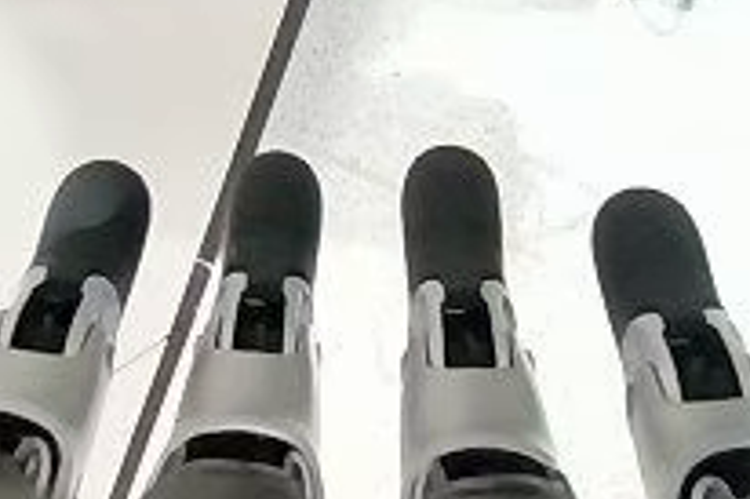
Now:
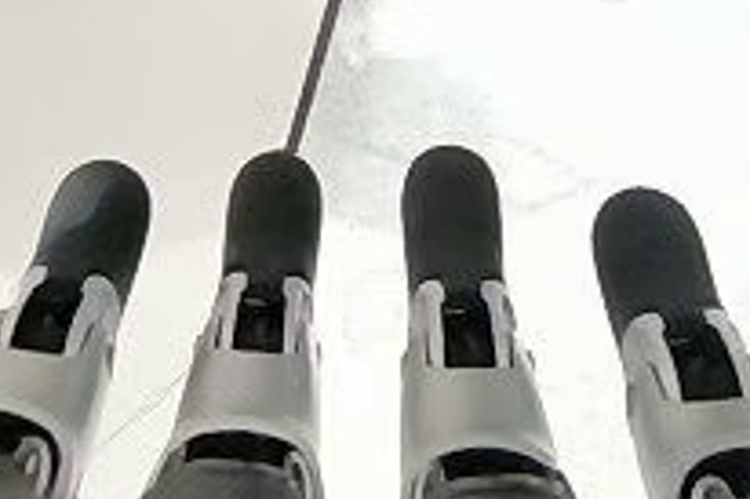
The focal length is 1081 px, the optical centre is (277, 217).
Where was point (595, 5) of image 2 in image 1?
[554, 31]
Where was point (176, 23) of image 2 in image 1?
[121, 14]
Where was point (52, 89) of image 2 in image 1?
out of view
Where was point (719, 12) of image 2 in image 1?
[673, 47]
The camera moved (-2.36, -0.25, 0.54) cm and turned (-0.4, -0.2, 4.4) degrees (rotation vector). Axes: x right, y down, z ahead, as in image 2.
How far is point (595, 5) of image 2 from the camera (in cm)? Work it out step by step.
Same point in image 1: (554, 31)
Lens distortion: small
Without the rotation = (554, 31) rotated by (0.4, 0.2, -4.4) degrees = (543, 2)
Disparity in x = 543 − 595 = -52 px
Pixels from centre = 543 − 277 = 266 px
Depth = (focal length × move right − pixels from centre × move ahead) / disparity = (1081 × (-2.36) − 266 × 0.54) / (-52) = (-2551.16 − 143.64) / (-52) = -2694.8 / (-52) = 51.8 cm
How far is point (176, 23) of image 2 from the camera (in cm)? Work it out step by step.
Same point in image 1: (121, 14)
Lens distortion: small
Without the rotation = (121, 14) rotated by (0.4, 0.2, -4.4) degrees = (109, 19)
Disparity in x = 109 − 176 = -67 px
Pixels from centre = 109 − 277 = -168 px
Depth = (focal length × move right − pixels from centre × move ahead) / disparity = (1081 × (-2.36) − (-168) × 0.54) / (-67) = (-2551.16 − (-90.72)) / (-67) = -2460.44 / (-67) = 36.7 cm
